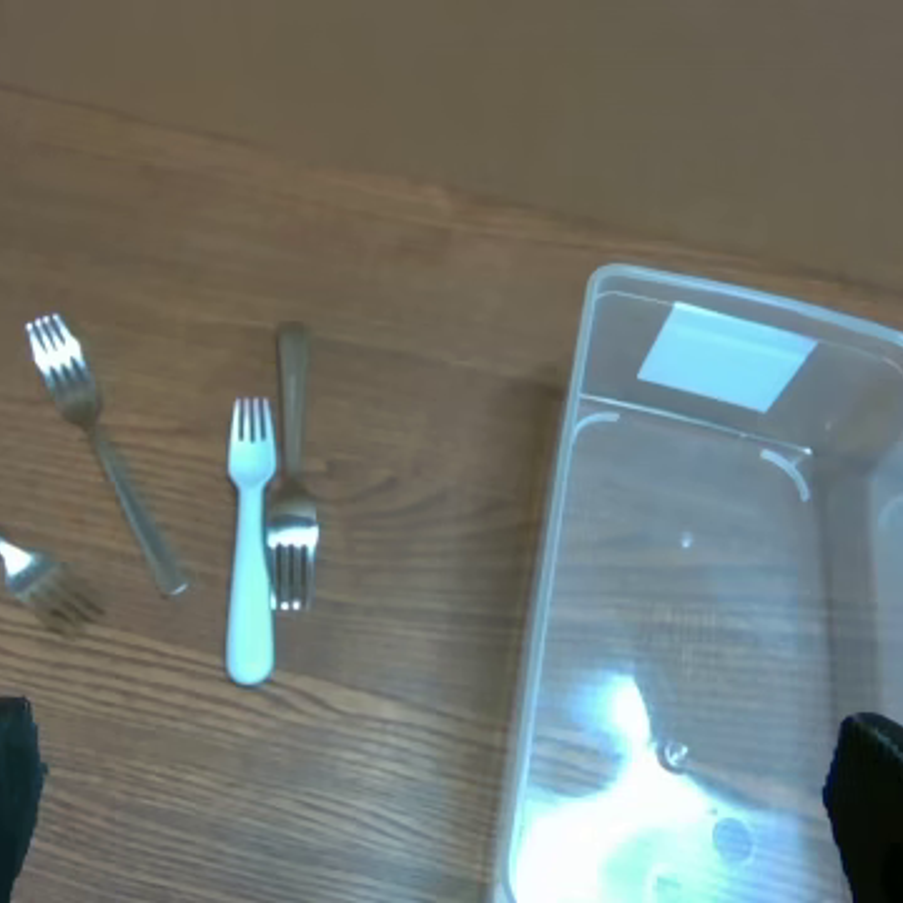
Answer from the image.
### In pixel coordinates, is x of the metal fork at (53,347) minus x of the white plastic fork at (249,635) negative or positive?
negative

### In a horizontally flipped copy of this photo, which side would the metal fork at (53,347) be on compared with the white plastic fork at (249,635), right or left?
right

